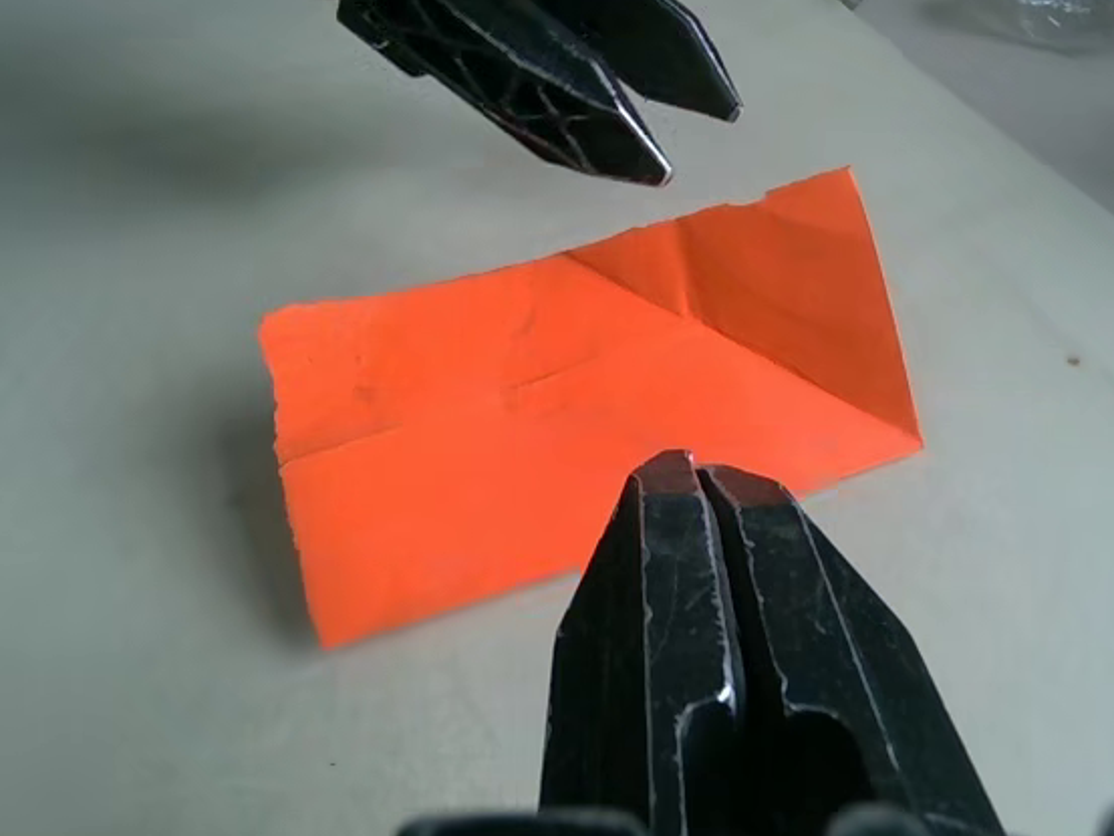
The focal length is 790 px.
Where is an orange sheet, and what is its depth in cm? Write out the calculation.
Position in the image: (468, 422)
Opposite edges: (285, 483), (895, 332)
Size in pixels = sqrt((895 - 285)**2 + (483 - 332)**2) = 628 px
True size ~ 14.8 cm
Distance = focal length * true size / size in pixels = 790 * 14.8 / 628 = 18.6 cm
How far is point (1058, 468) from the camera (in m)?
0.199
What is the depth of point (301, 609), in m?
0.163
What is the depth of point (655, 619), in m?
0.064
